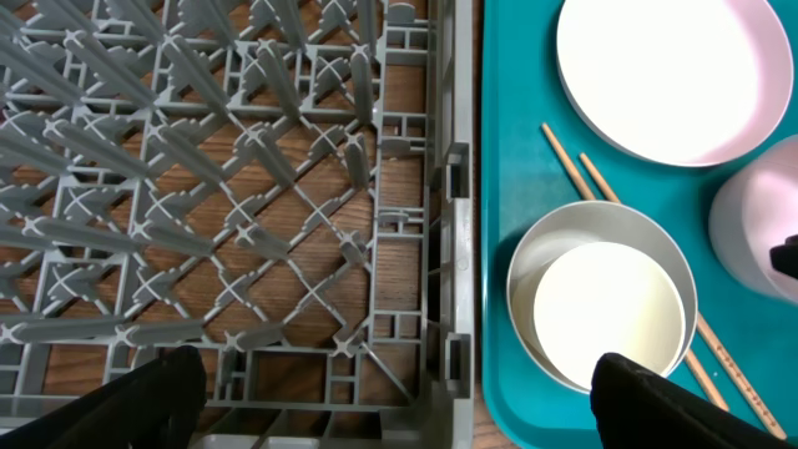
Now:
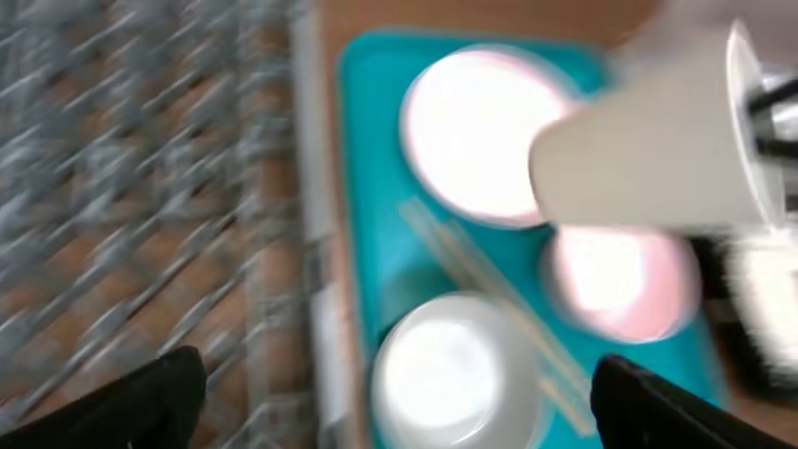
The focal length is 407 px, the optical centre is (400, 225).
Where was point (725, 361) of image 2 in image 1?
out of view
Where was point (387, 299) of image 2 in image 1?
[516, 226]
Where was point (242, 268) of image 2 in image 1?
[372, 172]
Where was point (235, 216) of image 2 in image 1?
[366, 120]
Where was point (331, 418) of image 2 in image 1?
[457, 329]
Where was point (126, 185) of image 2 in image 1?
[267, 78]
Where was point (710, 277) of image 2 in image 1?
out of view
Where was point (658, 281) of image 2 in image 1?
out of view
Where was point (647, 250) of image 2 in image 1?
out of view
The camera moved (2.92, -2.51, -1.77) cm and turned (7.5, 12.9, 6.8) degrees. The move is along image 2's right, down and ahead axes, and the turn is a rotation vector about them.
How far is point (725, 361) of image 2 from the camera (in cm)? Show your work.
Same point in image 1: out of view, so can't triangulate
Depth by eye: about 37.2 cm
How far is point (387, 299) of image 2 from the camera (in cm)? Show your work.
Same point in image 1: (516, 226)
Lens distortion: small
Corrected for the turn = (516, 226) rotated by (-7.5, -12.9, -6.8) degrees = (424, 271)
Disparity in x = 424 - 387 = 37 px
Pixels from centre = 424 - 400 = 24 px
Depth = (focal length * move right - pixels from centre * move ahead) / disparity = (407 * 2.92 - 24 * (-1.77)) / 37 = (1188.44 - (-42.48)) / 37 = 1230.92 / 37 = 33.3 cm
